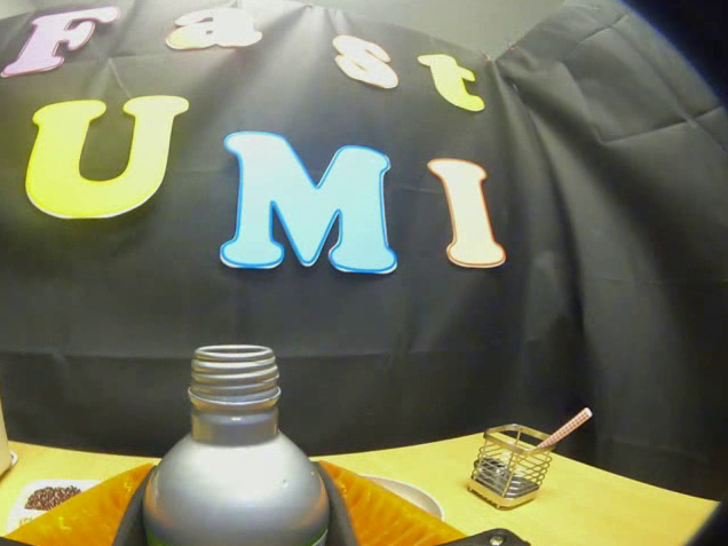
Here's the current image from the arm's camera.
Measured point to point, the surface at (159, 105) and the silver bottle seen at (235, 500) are 28.5 inches apart.
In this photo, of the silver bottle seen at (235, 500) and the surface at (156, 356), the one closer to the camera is the silver bottle seen at (235, 500).
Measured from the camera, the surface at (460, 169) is 33.1 inches away.
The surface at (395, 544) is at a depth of 3.0 inches.
